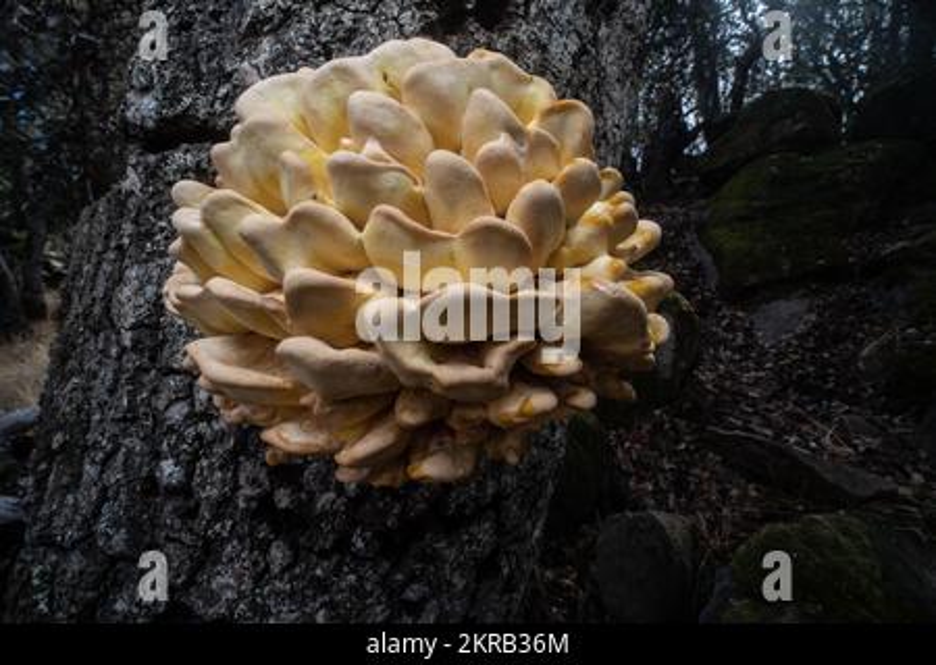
(1) Guess how far the mossy rock located at [801, 210] is from the lens. Measure in metres.
Solution: About 4.41 m
